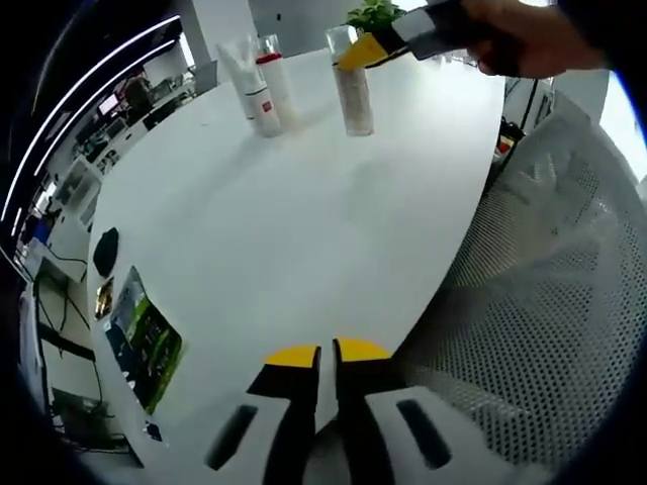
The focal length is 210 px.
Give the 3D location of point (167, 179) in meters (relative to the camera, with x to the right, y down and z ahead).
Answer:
(-0.300, -0.120, 0.306)

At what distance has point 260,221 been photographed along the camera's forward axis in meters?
0.21

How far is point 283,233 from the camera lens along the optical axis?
0.655 feet

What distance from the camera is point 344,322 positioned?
0.495 ft

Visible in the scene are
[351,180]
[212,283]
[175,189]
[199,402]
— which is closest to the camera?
[199,402]

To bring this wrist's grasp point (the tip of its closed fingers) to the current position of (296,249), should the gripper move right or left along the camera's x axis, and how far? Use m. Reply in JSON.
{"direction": "left", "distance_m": 0.024}

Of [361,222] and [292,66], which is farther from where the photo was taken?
[292,66]

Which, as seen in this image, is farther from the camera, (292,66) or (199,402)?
(292,66)

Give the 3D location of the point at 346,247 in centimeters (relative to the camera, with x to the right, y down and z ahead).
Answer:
(1.7, 0.3, 18.4)

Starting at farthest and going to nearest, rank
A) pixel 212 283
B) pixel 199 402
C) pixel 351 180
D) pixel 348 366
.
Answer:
1. pixel 351 180
2. pixel 212 283
3. pixel 199 402
4. pixel 348 366

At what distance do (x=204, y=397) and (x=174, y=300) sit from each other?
4.10 inches

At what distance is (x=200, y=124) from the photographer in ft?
1.42

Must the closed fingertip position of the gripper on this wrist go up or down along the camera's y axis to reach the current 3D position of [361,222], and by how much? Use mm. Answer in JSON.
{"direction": "up", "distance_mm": 69}

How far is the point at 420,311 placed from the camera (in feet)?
0.48

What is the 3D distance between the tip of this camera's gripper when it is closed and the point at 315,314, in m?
0.03

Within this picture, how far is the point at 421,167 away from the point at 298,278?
0.19m

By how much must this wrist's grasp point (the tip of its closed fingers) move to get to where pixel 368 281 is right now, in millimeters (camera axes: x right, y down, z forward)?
(35, -20, 41)

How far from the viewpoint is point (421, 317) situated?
0.15m

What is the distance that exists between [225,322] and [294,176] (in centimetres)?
17.5

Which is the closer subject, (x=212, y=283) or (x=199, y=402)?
(x=199, y=402)

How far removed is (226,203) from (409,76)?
634 mm

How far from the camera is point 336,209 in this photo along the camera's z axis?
0.21 m

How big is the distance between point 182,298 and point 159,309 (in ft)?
0.13

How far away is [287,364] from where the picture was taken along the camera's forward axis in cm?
8.2

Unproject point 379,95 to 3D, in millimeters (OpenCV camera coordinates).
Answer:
(112, -315, 367)

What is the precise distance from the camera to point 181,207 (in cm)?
24.9

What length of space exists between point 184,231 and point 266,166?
0.448 feet
